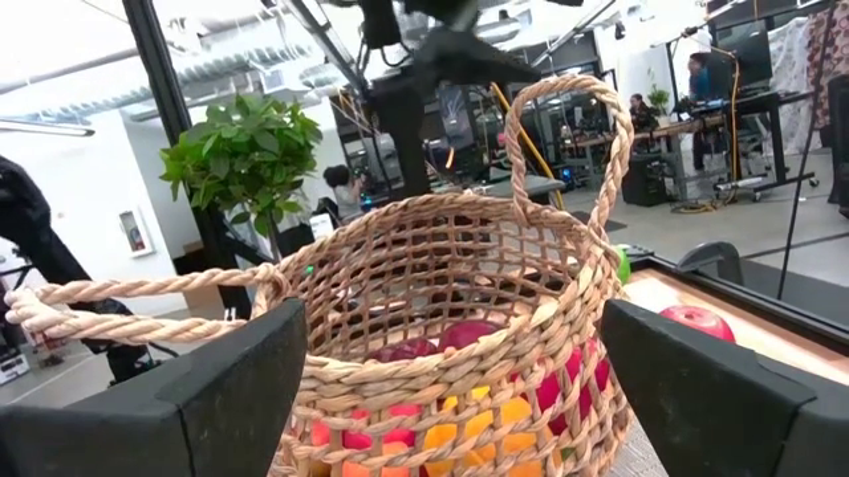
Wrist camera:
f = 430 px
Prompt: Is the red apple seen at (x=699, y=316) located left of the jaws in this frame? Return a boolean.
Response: False

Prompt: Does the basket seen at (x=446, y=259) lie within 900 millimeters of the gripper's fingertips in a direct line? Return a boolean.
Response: True

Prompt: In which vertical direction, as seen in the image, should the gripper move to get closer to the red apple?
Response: down

